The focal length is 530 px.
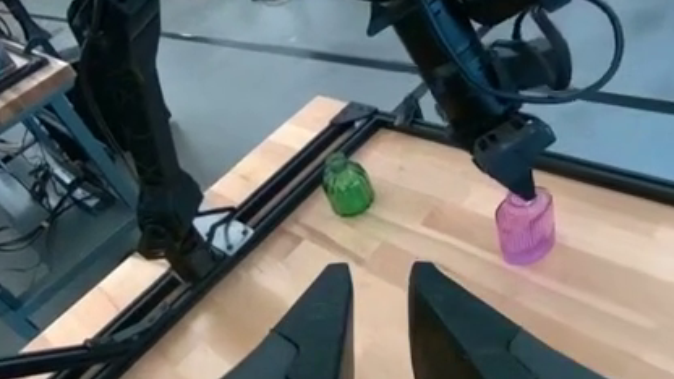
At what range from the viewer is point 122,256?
2086 mm

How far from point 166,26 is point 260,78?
1.90 metres

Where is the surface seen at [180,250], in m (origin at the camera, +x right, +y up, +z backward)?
(-0.203, -0.079, -0.677)

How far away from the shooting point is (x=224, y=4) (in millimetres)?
4598

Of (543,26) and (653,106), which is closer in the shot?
(543,26)

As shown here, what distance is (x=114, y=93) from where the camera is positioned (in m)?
0.51

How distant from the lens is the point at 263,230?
763mm

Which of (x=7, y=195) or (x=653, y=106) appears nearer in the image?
(x=653, y=106)

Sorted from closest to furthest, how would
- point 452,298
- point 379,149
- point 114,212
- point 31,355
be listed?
1. point 452,298
2. point 31,355
3. point 379,149
4. point 114,212

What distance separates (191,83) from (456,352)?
12.002 ft

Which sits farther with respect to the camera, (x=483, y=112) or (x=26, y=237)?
(x=26, y=237)

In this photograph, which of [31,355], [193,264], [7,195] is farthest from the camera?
[7,195]

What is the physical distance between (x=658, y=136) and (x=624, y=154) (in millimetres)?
142

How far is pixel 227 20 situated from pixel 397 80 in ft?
7.00

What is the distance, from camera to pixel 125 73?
0.49m

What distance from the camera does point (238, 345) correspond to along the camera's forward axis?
636 millimetres

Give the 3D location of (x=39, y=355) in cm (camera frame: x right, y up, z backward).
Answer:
(-34.1, -19.1, -59.4)

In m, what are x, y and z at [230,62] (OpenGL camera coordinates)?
(-0.717, 0.859, -3.549)

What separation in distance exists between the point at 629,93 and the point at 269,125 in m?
1.66

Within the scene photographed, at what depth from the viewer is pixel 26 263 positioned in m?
2.21

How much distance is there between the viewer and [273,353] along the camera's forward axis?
67 millimetres

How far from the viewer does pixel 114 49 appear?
1.547 ft

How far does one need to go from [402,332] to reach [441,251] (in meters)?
0.12
